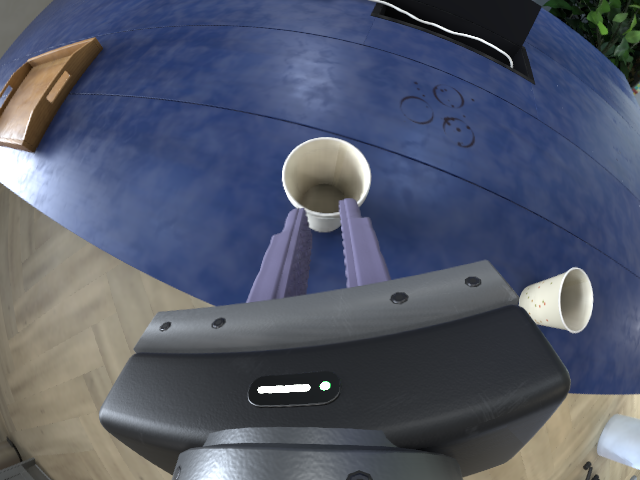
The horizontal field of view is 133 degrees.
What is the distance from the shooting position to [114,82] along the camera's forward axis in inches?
15.09

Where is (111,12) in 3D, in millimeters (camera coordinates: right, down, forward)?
(-654, -713, 473)

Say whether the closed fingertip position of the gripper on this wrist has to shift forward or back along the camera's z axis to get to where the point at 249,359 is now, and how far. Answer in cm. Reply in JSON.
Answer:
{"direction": "back", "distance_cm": 12.7}

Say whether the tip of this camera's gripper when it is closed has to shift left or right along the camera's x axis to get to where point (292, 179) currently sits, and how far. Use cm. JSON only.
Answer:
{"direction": "left", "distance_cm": 3.0}

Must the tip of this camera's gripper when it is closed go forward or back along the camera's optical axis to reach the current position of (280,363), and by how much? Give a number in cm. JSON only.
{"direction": "back", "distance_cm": 13.0}

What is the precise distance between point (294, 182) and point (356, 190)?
2.44 inches

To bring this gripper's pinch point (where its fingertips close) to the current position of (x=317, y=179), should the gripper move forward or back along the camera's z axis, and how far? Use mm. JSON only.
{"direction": "forward", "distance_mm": 117}

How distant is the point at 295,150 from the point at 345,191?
8.8 cm

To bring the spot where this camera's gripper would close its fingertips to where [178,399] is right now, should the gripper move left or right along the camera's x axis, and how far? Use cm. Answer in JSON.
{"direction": "left", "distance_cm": 3.5}

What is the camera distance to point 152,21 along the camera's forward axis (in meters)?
0.434

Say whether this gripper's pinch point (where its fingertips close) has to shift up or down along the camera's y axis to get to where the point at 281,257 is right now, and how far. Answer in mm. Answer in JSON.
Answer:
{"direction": "down", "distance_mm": 21}

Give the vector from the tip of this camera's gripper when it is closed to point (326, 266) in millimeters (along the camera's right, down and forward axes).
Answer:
(4, 43, 123)

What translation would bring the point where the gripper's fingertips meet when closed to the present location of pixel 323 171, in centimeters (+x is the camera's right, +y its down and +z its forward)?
(0.0, -6.0, 10.4)

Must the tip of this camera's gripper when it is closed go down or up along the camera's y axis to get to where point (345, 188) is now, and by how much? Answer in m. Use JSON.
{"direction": "up", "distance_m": 0.043}

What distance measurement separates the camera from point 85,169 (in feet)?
1.104

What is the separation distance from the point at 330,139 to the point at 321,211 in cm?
9.0

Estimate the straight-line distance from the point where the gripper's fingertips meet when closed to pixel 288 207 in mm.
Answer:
147

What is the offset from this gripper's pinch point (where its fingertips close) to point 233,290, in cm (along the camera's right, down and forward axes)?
(-10.2, 7.1, 11.5)

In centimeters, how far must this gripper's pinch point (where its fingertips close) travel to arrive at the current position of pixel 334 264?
13.1

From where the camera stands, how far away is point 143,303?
1008mm
